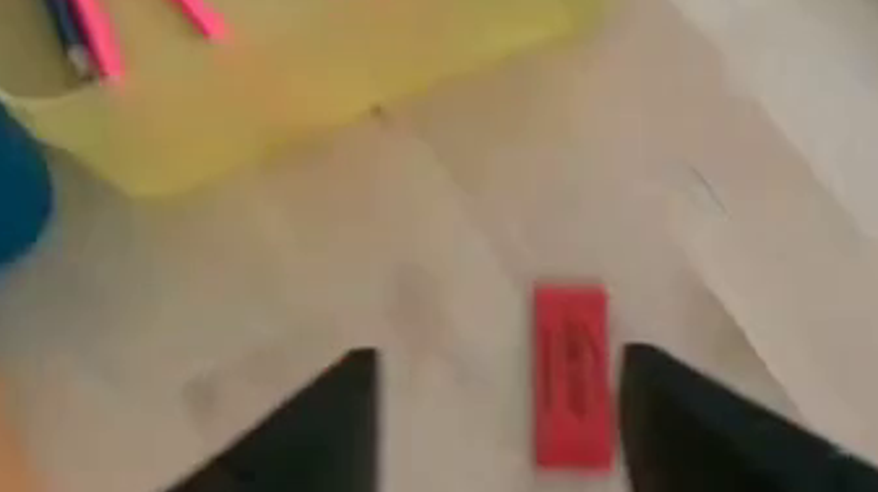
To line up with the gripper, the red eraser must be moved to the left in this image.
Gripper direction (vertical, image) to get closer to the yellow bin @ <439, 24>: up.
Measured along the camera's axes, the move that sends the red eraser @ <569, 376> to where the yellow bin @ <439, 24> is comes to 3.4 centimetres left, 9.7 centimetres up and 1.4 centimetres forward.
